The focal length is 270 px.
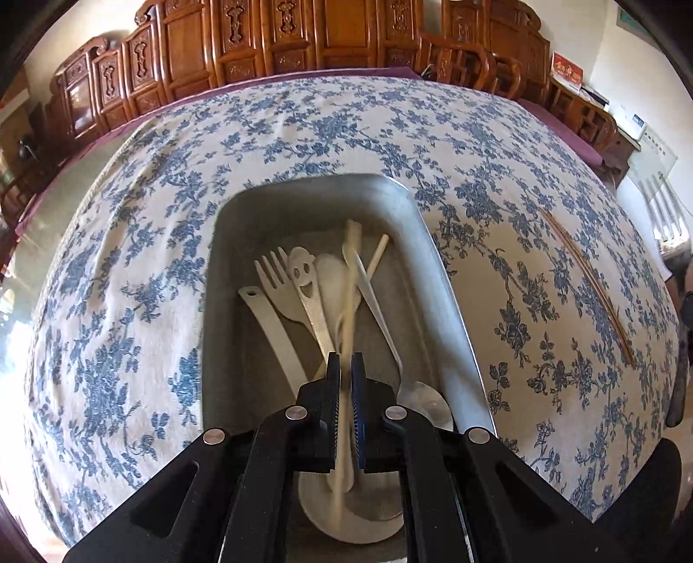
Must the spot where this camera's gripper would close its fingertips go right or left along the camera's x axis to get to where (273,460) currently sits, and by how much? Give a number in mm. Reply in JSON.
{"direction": "left", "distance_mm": 18}

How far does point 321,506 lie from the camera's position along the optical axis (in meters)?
0.099

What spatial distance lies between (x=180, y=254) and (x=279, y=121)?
25.2 cm

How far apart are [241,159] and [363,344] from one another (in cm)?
25.4

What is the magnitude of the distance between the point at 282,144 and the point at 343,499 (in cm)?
34.3

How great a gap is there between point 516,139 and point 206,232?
1.618ft

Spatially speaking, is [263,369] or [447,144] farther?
[447,144]

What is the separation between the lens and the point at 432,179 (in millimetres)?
251

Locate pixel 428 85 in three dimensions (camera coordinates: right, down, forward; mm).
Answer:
(188, -477, 447)

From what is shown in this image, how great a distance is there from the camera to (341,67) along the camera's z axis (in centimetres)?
84.4

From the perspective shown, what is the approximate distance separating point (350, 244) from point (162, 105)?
1358 mm

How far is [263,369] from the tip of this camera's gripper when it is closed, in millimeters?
58

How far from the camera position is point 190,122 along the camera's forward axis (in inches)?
13.70

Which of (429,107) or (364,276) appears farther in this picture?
(429,107)

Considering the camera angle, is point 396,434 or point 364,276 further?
point 364,276

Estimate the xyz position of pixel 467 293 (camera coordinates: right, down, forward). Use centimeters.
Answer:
(9.0, -0.1, 18.5)

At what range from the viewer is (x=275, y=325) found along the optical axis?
147 mm

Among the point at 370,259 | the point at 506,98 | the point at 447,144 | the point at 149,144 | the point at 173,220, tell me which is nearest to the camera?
the point at 370,259

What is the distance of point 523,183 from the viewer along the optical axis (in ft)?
0.872

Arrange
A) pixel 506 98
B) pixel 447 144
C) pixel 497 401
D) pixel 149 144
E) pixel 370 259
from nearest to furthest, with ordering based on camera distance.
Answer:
pixel 497 401, pixel 370 259, pixel 447 144, pixel 149 144, pixel 506 98

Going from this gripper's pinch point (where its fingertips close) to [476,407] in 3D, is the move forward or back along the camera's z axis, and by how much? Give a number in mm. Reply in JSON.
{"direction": "back", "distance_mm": 25}

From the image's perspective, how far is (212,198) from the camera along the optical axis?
234 mm

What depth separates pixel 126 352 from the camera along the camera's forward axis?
0.154m

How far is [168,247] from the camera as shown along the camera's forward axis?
0.203 m

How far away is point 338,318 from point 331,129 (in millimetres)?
274

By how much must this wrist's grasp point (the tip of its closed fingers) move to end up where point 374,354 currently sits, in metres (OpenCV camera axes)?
(0.018, 0.002, 0.031)

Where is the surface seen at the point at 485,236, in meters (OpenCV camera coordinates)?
(0.127, -0.053, 0.214)
